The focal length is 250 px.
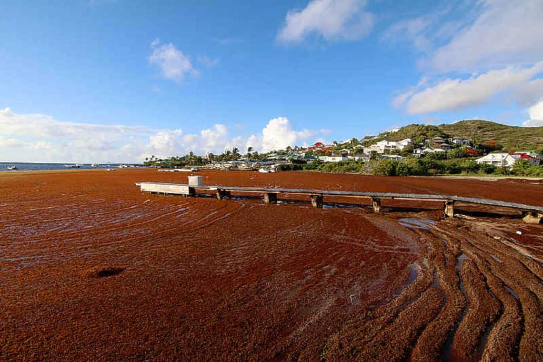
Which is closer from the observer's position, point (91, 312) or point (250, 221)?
point (91, 312)

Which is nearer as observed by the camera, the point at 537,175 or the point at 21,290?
the point at 21,290

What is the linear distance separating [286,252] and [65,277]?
547 centimetres

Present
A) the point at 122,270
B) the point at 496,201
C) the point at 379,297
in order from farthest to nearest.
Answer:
1. the point at 496,201
2. the point at 122,270
3. the point at 379,297

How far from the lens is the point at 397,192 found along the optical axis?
22766 millimetres

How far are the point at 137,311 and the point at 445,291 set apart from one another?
6.06 meters

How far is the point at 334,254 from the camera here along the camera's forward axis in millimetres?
7434

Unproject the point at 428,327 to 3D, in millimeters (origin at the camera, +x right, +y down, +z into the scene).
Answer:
(2541, 2371, 4027)

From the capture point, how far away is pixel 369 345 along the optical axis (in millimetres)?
3645

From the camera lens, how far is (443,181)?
36062mm

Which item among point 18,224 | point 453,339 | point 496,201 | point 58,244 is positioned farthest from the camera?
point 496,201

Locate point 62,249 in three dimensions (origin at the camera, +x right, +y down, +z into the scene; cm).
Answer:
(-621, 203, 738)

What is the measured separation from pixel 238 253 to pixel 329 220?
5.78 m

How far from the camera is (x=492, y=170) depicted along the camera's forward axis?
151ft

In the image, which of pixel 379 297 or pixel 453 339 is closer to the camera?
pixel 453 339

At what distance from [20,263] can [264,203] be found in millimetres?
11682

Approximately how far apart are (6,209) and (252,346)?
1672cm

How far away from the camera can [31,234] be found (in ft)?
28.9

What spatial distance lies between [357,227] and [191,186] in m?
12.3

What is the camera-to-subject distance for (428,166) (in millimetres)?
51562

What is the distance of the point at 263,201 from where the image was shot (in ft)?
55.9

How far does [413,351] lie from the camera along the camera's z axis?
11.6ft

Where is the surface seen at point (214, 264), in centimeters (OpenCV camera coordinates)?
(-150, 220, 655)
